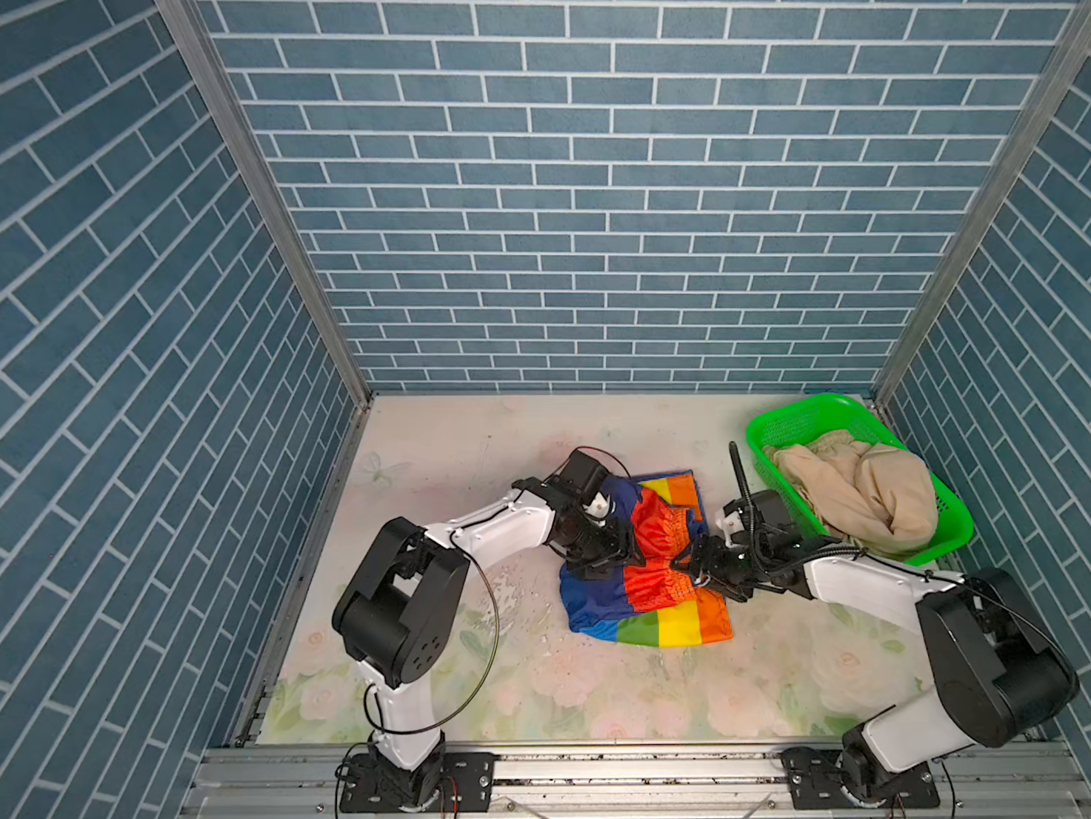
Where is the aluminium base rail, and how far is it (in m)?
(1064, 784), 0.769 m
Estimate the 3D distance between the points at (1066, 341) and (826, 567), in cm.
52.8
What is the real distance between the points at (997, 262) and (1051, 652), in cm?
72.7
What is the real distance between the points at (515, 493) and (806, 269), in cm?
73.2
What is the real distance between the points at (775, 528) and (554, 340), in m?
0.643
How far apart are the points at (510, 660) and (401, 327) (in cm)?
70.3
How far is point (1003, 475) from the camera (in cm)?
90.2
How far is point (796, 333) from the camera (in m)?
1.157
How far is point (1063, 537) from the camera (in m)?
0.783
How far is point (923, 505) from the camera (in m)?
0.933
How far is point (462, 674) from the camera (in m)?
0.851
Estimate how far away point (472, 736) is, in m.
0.793
